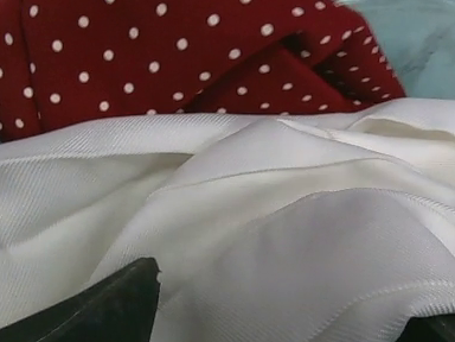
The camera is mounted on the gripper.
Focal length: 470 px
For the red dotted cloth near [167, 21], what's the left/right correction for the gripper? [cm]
left: 2.9
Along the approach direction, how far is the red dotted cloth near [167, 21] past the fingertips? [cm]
5.8
